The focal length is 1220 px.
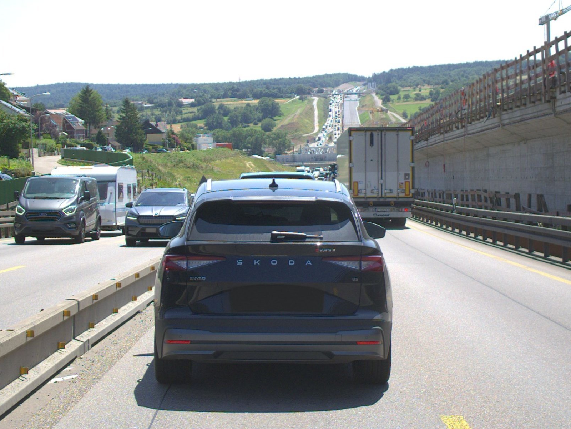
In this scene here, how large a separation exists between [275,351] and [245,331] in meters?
0.25

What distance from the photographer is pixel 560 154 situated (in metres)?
44.4

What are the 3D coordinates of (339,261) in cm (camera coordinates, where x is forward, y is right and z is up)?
(843, 37, -32)

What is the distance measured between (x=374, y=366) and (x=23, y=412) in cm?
244

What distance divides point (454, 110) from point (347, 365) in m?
59.5

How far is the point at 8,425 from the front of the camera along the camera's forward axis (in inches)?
312

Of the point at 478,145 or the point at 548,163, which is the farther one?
the point at 478,145

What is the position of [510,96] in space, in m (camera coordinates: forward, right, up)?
(48.38, 8.89, 4.62)

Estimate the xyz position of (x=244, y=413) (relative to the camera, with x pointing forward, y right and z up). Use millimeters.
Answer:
(8459, -282, -1367)

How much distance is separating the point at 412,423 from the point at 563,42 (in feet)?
103

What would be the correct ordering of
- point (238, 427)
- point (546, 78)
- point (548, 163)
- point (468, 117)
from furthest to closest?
point (468, 117)
point (548, 163)
point (546, 78)
point (238, 427)

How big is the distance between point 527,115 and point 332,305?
124 feet

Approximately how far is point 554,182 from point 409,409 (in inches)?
1499

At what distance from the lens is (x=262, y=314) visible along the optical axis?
845cm

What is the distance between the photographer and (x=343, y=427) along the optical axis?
800 cm

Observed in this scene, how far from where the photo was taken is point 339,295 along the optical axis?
27.7 feet

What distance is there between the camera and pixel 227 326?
8341mm

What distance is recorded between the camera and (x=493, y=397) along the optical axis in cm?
906

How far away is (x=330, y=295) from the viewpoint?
842cm

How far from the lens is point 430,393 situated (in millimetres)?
9262

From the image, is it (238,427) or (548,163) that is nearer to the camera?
(238,427)

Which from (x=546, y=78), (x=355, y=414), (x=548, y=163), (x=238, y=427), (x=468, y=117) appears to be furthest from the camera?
(x=468, y=117)

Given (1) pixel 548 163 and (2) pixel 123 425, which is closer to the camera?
(2) pixel 123 425
